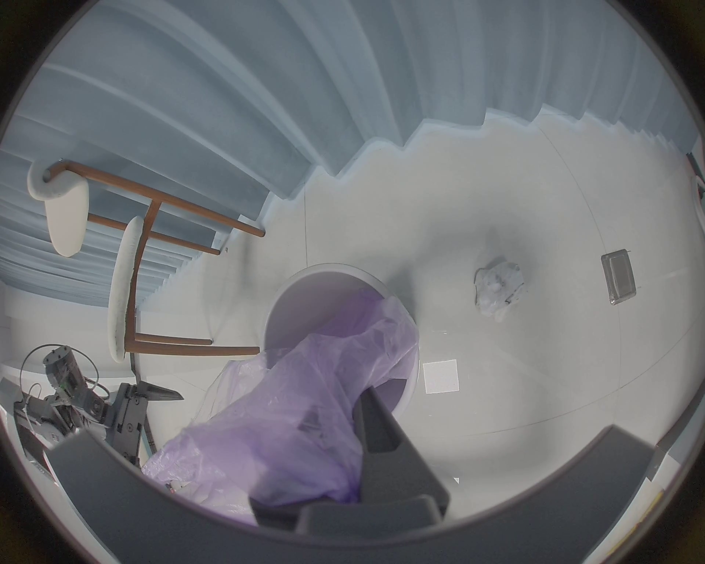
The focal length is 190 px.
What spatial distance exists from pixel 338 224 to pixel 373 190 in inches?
5.54

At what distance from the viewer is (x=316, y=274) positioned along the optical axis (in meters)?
0.26

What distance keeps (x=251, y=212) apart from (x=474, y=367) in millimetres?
830

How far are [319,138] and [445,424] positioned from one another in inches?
29.42

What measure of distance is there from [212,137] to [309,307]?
0.48 m

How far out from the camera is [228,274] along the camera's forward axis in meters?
0.75

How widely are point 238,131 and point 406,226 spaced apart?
50.0 cm

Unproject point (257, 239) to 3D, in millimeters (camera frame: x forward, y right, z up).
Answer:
(698, -372, 170)

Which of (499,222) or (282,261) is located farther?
(282,261)

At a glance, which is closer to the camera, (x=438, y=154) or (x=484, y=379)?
(x=484, y=379)

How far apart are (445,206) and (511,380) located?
422mm

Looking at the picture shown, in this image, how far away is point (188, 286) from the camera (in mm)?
964

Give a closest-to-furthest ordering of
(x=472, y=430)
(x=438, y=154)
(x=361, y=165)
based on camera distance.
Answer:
(x=472, y=430)
(x=438, y=154)
(x=361, y=165)

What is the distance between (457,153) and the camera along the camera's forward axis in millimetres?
414

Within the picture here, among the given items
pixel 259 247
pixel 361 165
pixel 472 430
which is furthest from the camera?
pixel 259 247

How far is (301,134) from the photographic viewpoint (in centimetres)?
37.4

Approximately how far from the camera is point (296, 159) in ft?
1.77

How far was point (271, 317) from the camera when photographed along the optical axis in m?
0.28

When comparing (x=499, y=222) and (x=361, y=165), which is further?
(x=361, y=165)

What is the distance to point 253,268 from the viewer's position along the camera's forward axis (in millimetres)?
678

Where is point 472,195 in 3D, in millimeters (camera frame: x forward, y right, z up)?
(389, 295, 211)

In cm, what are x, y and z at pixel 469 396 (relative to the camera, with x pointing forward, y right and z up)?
(32.9, 25.4, -24.3)

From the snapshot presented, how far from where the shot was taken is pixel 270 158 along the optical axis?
18.71 inches
